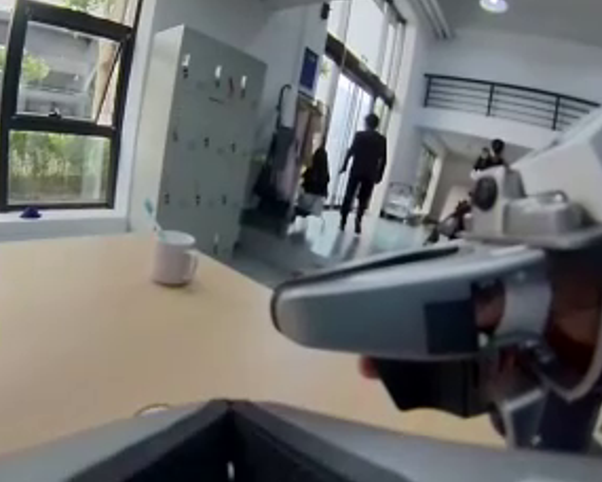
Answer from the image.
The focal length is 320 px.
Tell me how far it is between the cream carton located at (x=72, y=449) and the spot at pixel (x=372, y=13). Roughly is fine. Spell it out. not in this picture
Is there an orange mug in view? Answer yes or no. no
Point to a mug. (x=176, y=261)
